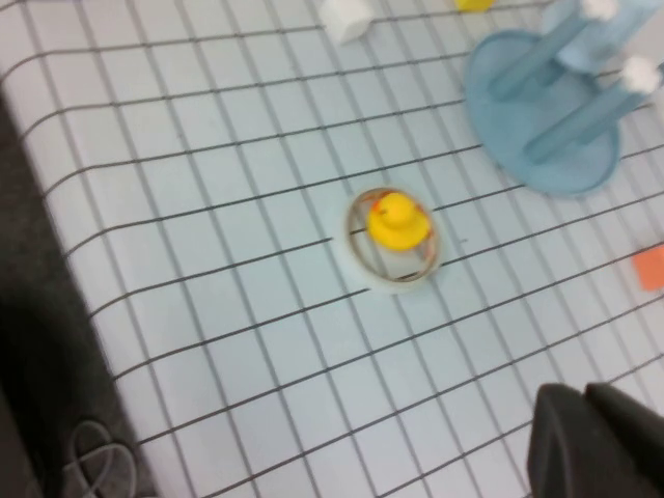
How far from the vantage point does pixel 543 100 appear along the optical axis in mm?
623

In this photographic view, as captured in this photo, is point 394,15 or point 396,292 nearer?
point 396,292

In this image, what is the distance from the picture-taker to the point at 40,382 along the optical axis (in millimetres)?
1091

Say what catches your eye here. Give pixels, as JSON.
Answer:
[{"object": "small ring", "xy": [358, 254]}]

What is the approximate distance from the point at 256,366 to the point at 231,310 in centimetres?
4.3

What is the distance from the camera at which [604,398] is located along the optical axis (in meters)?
0.105

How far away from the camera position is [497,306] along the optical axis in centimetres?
53.1

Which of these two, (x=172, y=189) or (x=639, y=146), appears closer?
(x=172, y=189)

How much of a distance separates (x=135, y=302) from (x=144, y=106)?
152mm

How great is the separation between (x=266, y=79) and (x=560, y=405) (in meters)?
0.458

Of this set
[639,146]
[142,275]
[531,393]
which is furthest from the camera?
[639,146]

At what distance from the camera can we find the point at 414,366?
48.3 cm

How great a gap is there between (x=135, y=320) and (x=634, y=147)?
1.725 ft

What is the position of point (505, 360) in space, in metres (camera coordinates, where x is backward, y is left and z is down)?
(-0.518, -0.149, 0.085)

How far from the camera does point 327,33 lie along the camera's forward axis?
554mm

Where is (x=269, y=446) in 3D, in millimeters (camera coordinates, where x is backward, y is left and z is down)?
(-428, 38, 129)

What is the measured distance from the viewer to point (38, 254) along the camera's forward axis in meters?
1.146

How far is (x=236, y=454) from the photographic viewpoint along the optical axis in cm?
41.8
